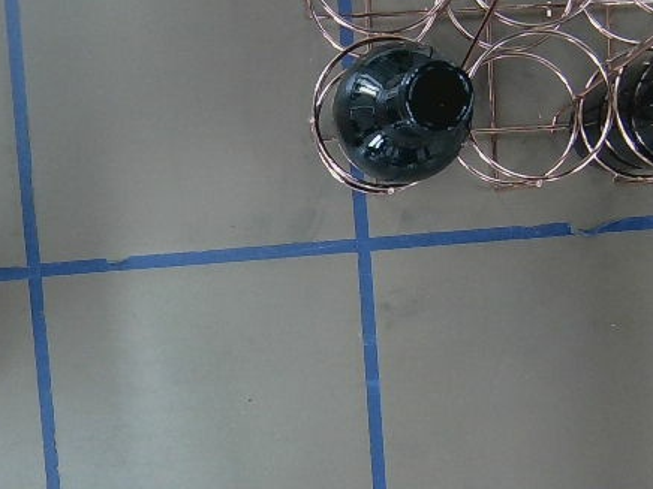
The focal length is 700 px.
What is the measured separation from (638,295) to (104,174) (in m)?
0.406

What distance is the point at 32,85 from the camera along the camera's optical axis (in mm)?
514

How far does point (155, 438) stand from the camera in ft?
1.708

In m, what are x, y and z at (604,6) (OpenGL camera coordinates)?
(0.202, 0.174, -0.512)

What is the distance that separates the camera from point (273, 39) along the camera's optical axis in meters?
0.513

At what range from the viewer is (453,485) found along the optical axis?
52.1 centimetres

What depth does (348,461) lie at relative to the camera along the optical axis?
0.521 m

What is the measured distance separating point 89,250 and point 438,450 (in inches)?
11.84

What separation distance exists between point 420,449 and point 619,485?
0.502ft

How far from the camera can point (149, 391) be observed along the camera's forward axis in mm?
520

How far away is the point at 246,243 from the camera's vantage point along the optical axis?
517 mm

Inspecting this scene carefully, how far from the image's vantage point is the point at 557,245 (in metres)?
0.517

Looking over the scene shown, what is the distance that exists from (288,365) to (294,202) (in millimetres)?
122

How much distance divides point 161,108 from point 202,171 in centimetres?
5.5

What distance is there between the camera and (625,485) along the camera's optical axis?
1.710ft

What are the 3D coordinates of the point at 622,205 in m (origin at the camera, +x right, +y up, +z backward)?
(0.218, 0.029, -0.516)

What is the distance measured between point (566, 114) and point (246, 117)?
0.234 metres

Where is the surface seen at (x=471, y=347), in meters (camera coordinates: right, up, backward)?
(0.108, -0.077, -0.519)
